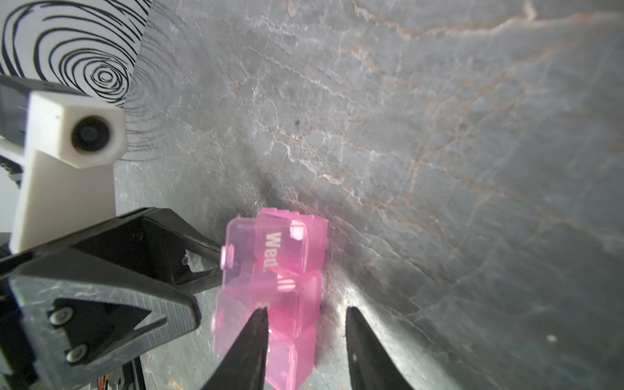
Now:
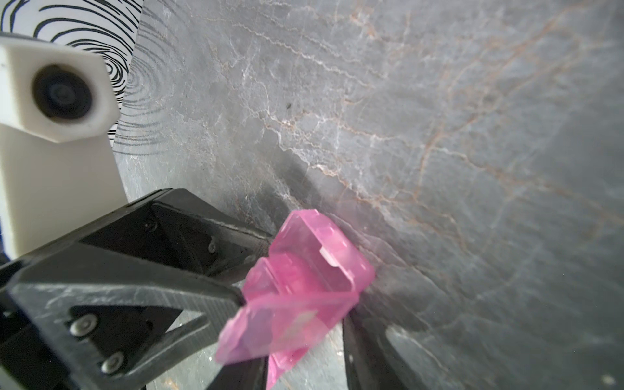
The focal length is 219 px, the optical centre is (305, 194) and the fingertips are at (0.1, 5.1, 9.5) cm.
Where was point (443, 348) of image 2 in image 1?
[431, 325]
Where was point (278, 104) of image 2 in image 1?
[287, 120]
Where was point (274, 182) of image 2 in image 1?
[283, 189]
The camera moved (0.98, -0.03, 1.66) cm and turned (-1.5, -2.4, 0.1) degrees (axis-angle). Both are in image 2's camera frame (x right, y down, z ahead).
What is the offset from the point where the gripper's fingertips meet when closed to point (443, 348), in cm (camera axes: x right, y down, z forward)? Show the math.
Same point in image 1: (431, 325)
Lens distortion: small
Without the rotation = (431, 325) rotated by (1.5, 2.4, -0.1) degrees = (442, 320)
Shift in y = 320 - 348 = -28 px
Pixels from centre = 320 - 194 = 126 px
Depth = (focal length * move down - pixels from centre * move ahead) / shift = (219 * (-0.03) - 126 * 1.66) / (-28) = (-6.57 - 209.16) / (-28) = -215.73 / (-28) = 7.7 cm
Right of the camera ~ 4.9 cm
Down from the camera ~ 5.1 cm
Offset = (right, down, depth) - fingertips = (4.9, 5.1, 7.7) - (0.1, 5.1, 9.5) = (4.8, 0.0, -1.8) cm
If I closed now, would that point be between the fingertips? maybe
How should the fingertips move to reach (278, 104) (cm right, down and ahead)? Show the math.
Same point in image 1: (287, 120)
Lens distortion: small
Without the rotation = (287, 120) rotated by (1.5, 2.4, -0.1) degrees = (296, 114)
Shift in x = 296 - 278 = 18 px
Pixels from centre = 296 - 305 = -9 px
Depth = (focal length * move right - pixels from centre * move ahead) / shift = (219 * 0.98 - (-9) * 1.66) / 18 = (214.62 - (-14.94)) / 18 = 229.56 / 18 = 12.8 cm
Right of the camera ~ -1.6 cm
Down from the camera ~ -4.9 cm
Offset = (right, down, depth) - fingertips = (-1.6, -4.9, 12.8) - (0.1, 5.1, 9.5) = (-1.7, -10.0, 3.3) cm
If I closed now, would that point be between the fingertips? no
